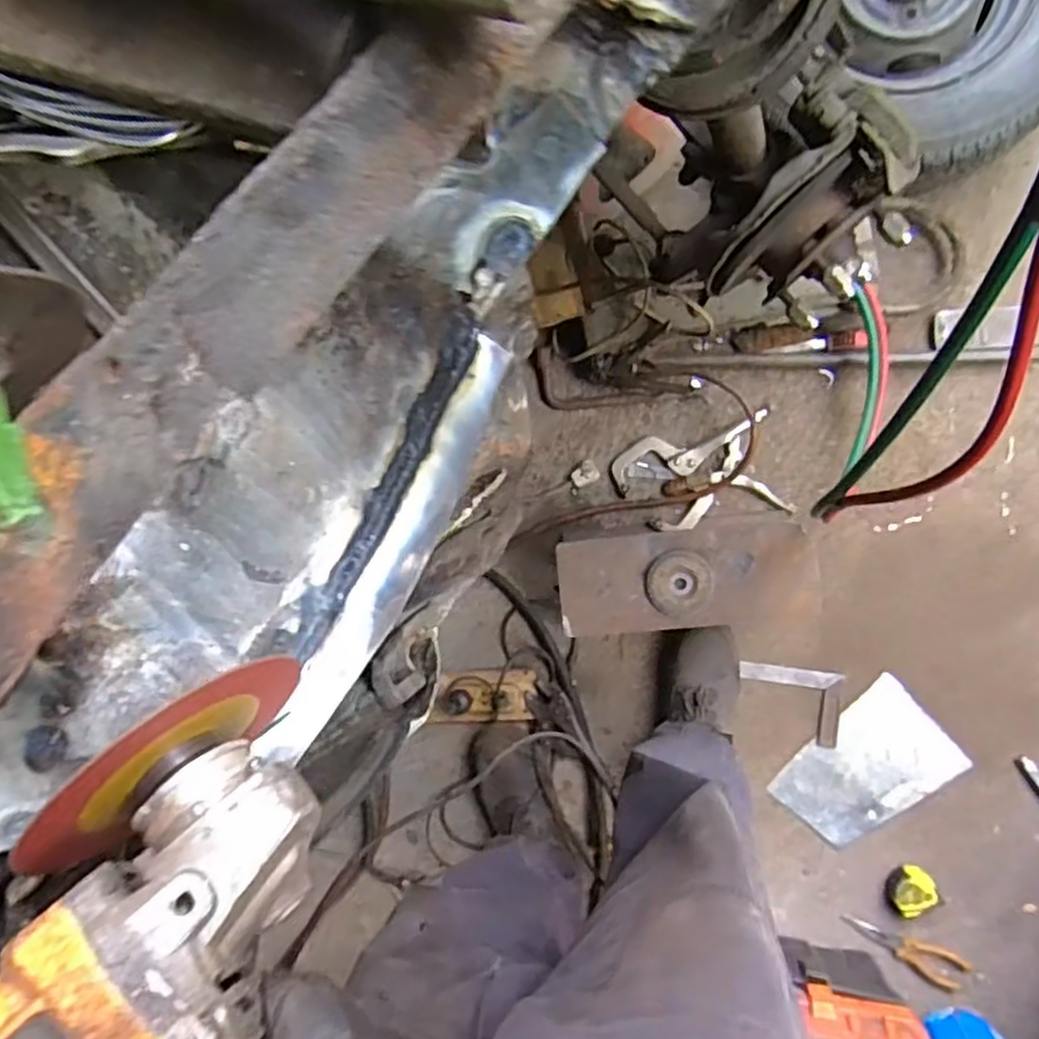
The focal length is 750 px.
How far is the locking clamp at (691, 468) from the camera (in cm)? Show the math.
Edges: (615, 456), (765, 420)
Actual size parallel to the image plane: about 24.0 cm
Size in pixels = sqrt((765 - 615)^2 + (456 - 420)^2) = 154 px
Distance from the camera = focal length * actual size / size in pixels = 750 * 24.0 / 154 = 116.9 cm
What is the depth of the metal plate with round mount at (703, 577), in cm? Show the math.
Edges: (558, 588), (819, 567)
Actual size parallel to the image plane: about 33.1 cm
Size in pixels = sqrt((819 - 558)^2 + (588 - 567)^2) = 262 px
Distance from the camera = focal length * actual size / size in pixels = 750 * 33.1 / 262 = 94.8 cm
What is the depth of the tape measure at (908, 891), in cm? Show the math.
Edges: (883, 894), (939, 894)
Actual size parallel to the image plane: about 8.8 cm
Size in pixels = 939 - 883 = 56 px
Distance from the camera = focal length * actual size / size in pixels = 750 * 8.8 / 56 = 117.9 cm
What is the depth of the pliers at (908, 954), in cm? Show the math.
Edges: (843, 915), (958, 991)
Actual size parallel to the image plane: about 21.8 cm
Size in pixels = sqrt((958 - 843)^2 + (991 - 915)^2) = 138 px
Distance from the camera = focal length * actual size / size in pixels = 750 * 21.8 / 138 = 118.5 cm
